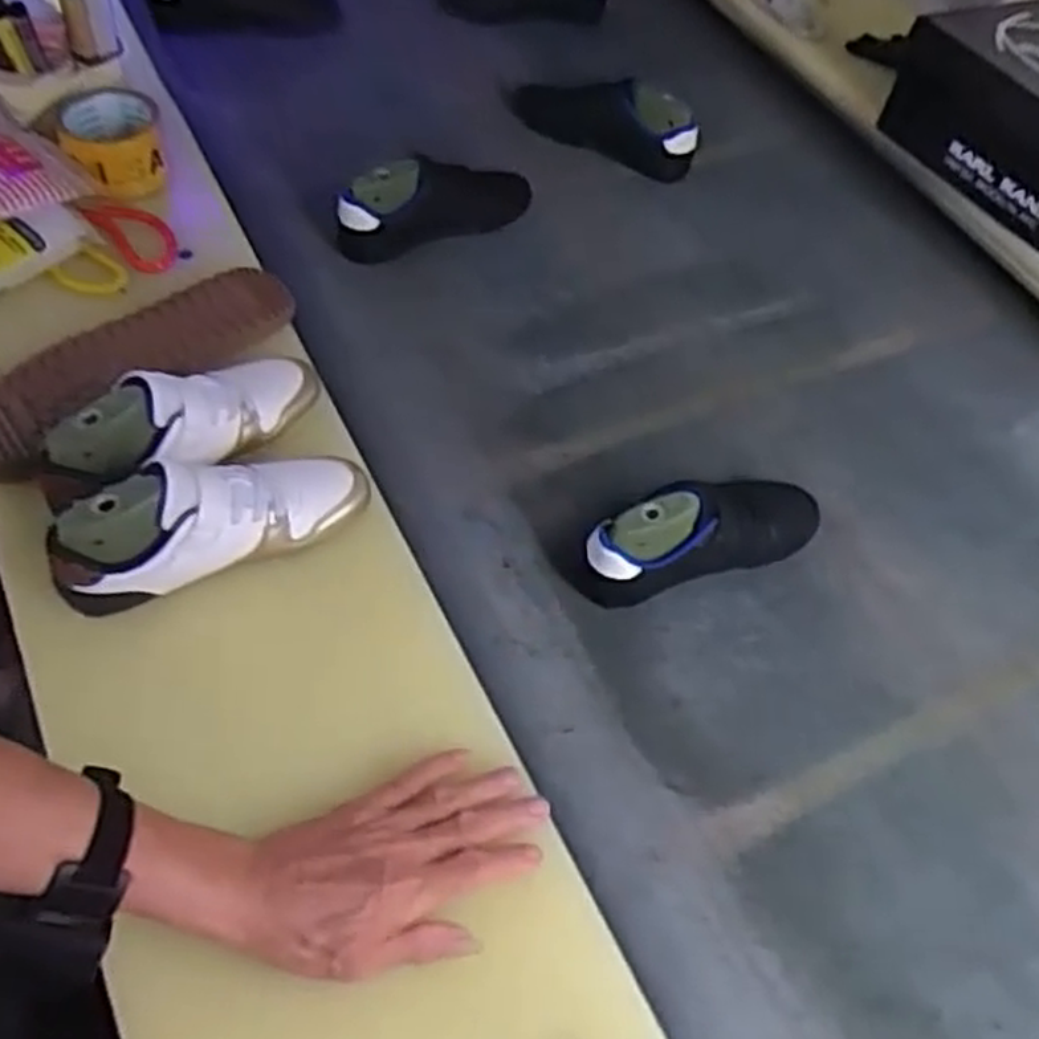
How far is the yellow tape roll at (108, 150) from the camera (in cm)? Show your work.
Edge pixels: (35, 124), (158, 124)
Actual size ≈ 11.0 cm
Apparent size = 158 - 35 = 123 px
Focal length ≈ 1030 px
Depth = focal length * actual size / apparent size = 1030 * 11.0 / 123 = 92.1 cm
